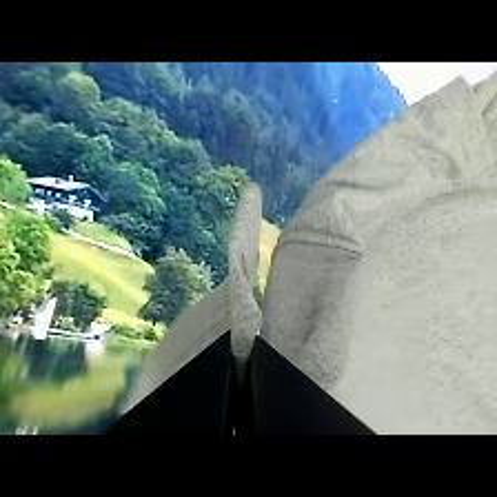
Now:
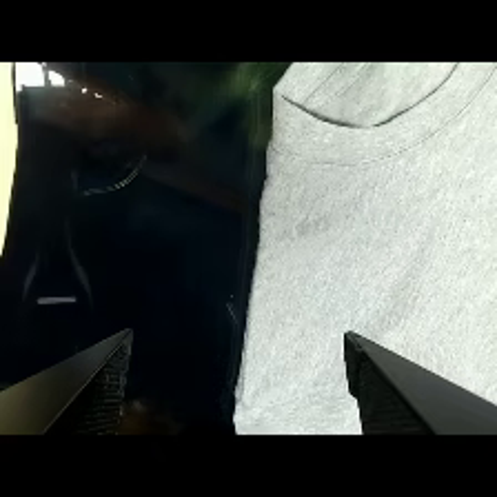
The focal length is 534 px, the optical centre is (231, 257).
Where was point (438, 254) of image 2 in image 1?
out of view
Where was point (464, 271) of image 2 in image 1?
out of view
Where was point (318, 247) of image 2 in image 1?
out of view
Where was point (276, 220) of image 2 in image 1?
out of view
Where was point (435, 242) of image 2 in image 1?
out of view
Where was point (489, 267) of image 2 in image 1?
out of view
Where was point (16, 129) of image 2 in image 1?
out of view
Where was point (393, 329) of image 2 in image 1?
out of view
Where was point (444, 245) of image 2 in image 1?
out of view
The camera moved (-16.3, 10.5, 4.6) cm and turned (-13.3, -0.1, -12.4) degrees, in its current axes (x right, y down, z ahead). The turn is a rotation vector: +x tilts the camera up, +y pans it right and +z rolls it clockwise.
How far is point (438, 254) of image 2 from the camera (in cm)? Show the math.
In image 1: out of view, so can't triangulate
Estimated depth ≈ 35.4 cm
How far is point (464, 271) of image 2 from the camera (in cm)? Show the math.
In image 1: out of view, so can't triangulate
Estimated depth ≈ 36.7 cm
